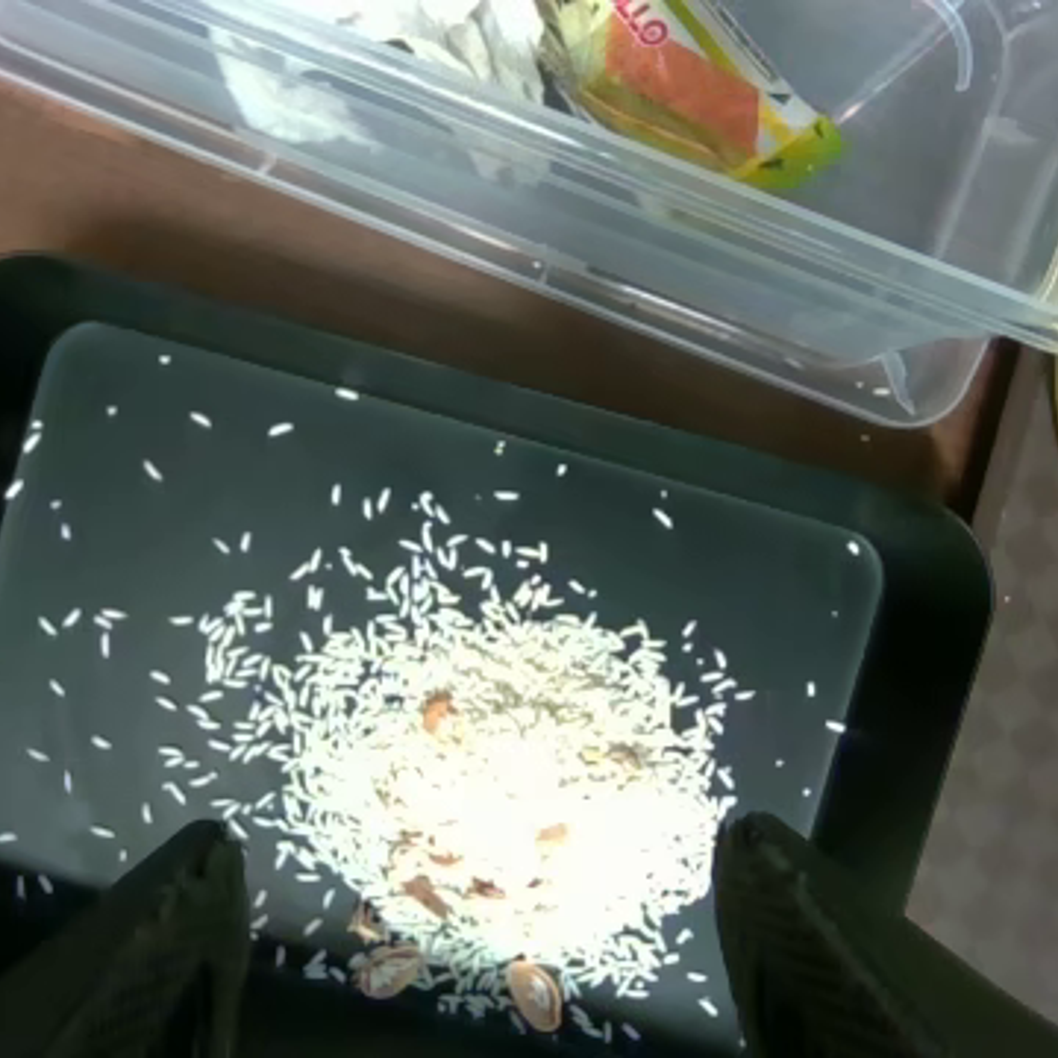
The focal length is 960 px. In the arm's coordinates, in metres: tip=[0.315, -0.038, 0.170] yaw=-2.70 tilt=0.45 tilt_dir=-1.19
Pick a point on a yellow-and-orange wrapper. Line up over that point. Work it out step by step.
Yellow-and-orange wrapper: pixel (656, 69)
Where the gripper would land: (448, 645)
Gap right in the image ~ 0.053 m
Gap up in the image ~ 0.156 m
Image right, in the arm's axes = (cos(yaw), sin(yaw)) = (cos(-2.70), sin(-2.70)) = (-0.904, -0.427)
Image up, in the arm's axes = (-sin(yaw), cos(yaw)) = (0.427, -0.904)
Move = gap right * image right + gap up * image up = 0.053 * (-0.904, -0.427) + 0.156 * (0.427, -0.904) = (0.019, -0.164) m
New position = tip + move = (0.315, -0.038) + (0.019, -0.164) = (0.334, -0.202) m
Length of the move = sqrt(0.019**2 + (-0.164)**2) = 0.165 m
Lined up before moving (within 0.02 m)? 0.165 >= 0.02, so no
